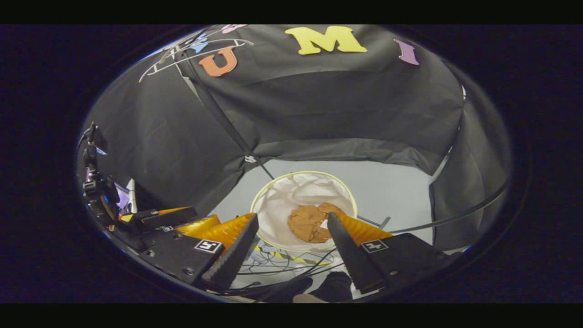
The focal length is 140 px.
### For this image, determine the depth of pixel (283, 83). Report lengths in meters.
around 0.559 m

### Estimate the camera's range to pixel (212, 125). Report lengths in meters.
around 0.726 m

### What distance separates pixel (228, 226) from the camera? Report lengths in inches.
around 4.4 in

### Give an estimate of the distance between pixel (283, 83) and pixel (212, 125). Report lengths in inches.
around 21.1 in

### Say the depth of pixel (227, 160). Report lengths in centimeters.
around 101.9 cm

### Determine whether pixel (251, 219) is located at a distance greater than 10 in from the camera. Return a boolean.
false

